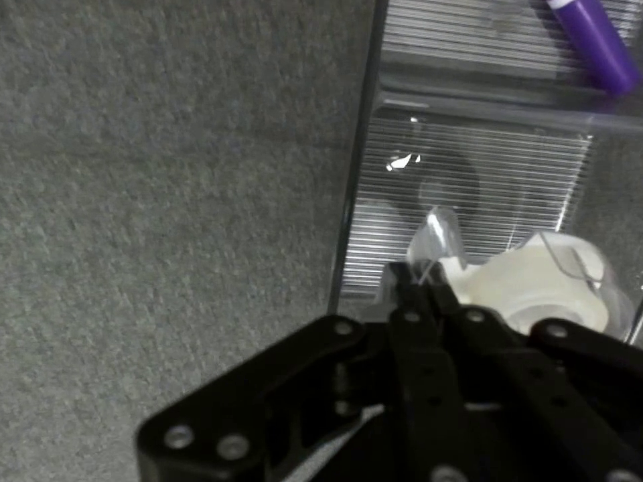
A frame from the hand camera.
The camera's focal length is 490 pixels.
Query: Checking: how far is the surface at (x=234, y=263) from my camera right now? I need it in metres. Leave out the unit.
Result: 0.244
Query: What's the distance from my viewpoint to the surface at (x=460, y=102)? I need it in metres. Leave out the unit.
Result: 0.213
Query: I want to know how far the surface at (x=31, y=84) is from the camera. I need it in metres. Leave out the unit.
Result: 0.200
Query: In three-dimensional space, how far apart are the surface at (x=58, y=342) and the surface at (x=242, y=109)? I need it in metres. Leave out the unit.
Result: 0.151
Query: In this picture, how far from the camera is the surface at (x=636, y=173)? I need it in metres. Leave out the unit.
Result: 0.242
